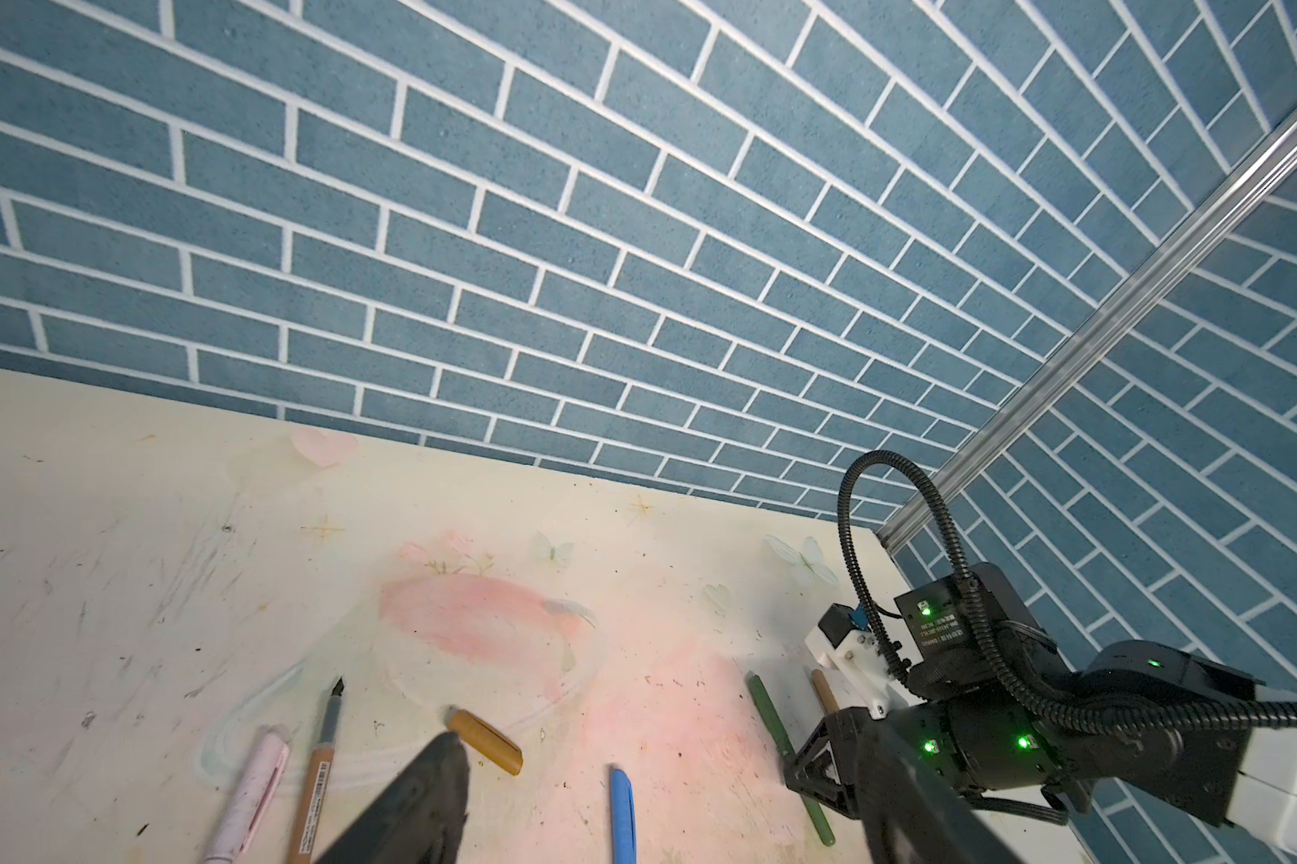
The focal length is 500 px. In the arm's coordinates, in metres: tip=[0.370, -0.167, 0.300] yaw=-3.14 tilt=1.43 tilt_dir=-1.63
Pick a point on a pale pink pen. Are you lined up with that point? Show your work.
Pale pink pen: pixel (264, 766)
Going straight down, the gripper lands: below the image
Gap right in the image ≈ -0.107 m
Gap up in the image ≈ 0.093 m
Image right, in the arm's axes = (cos(yaw), sin(yaw)) = (cos(-3.14), sin(-3.14)) = (-1.000, -0.002)
Image up, in the arm's axes = (-sin(yaw), cos(yaw)) = (0.002, -1.000)
Move = gap right * image right + gap up * image up = -0.107 * (-1.000, -0.002) + 0.093 * (0.002, -1.000) = (0.107, -0.093) m
Goal = tip + move = (0.370, -0.167) + (0.107, -0.093) = (0.477, -0.260) m
Distance to move = sqrt(0.107^2 + (-0.093)^2) = 0.142 m
Lined up (within 0.02 m)? 0.142 >= 0.02, so no
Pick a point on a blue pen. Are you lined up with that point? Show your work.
Blue pen: pixel (625, 822)
Going straight down, the gripper lands: below the image
Gap right in the image ≈ 0.120 m
Gap up in the image ≈ 0.103 m
Image right, in the arm's axes = (cos(yaw), sin(yaw)) = (cos(-3.14), sin(-3.14)) = (-1.000, -0.002)
Image up, in the arm's axes = (-sin(yaw), cos(yaw)) = (0.002, -1.000)
Move = gap right * image right + gap up * image up = 0.120 * (-1.000, -0.002) + 0.103 * (0.002, -1.000) = (-0.120, -0.103) m
Goal = tip + move = (0.370, -0.167) + (-0.120, -0.103) = (0.250, -0.270) m
Distance to move = sqrt((-0.120)^2 + (-0.103)^2) = 0.158 m
Lined up (within 0.02 m)? 0.158 >= 0.02, so no
